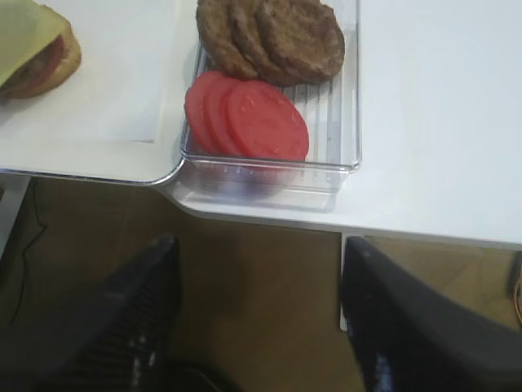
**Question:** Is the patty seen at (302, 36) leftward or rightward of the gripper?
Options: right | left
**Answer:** right

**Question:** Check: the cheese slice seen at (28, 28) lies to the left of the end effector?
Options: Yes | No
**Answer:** Yes

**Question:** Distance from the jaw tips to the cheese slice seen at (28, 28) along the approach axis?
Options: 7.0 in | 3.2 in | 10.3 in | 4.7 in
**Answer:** 10.3 in

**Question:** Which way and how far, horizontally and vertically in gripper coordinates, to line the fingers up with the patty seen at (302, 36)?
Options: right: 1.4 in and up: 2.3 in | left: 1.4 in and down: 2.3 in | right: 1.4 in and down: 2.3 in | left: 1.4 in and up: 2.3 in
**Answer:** right: 1.4 in and up: 2.3 in

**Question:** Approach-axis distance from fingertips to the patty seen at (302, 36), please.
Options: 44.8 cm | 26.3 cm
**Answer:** 26.3 cm

